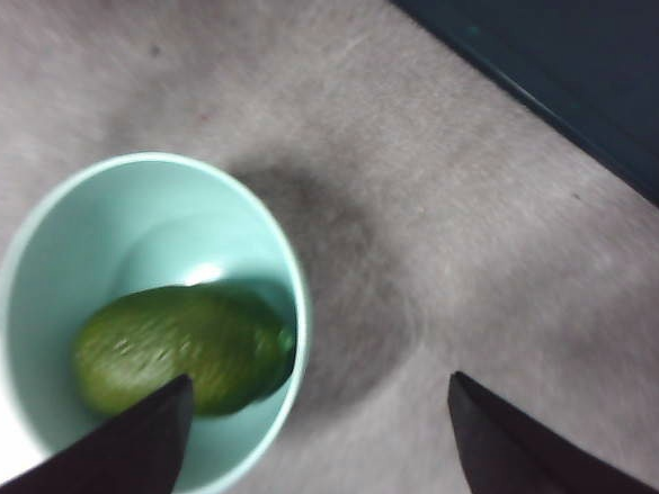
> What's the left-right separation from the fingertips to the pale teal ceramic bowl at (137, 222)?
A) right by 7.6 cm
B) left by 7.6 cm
B
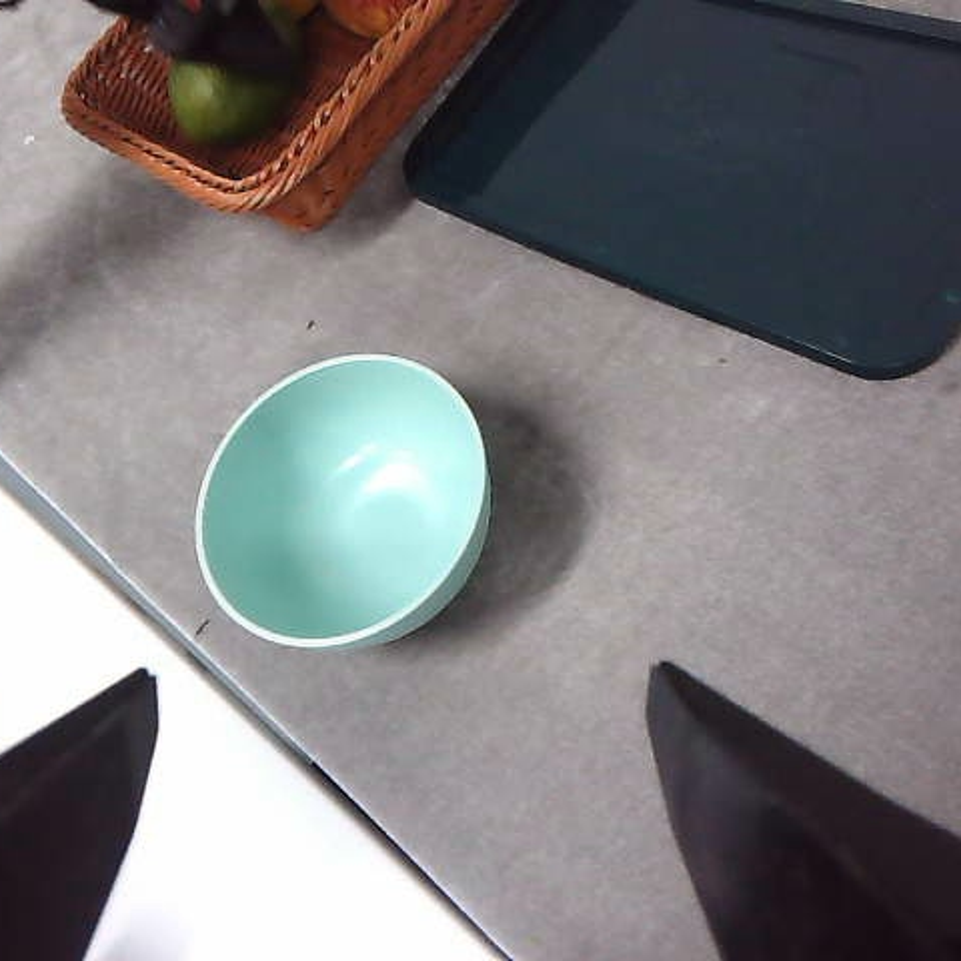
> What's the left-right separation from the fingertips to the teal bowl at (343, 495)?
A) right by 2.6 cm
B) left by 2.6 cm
B
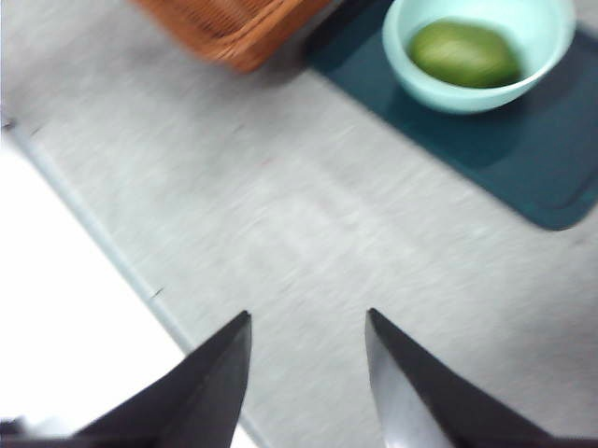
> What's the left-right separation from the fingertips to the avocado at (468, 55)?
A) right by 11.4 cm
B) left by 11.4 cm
A
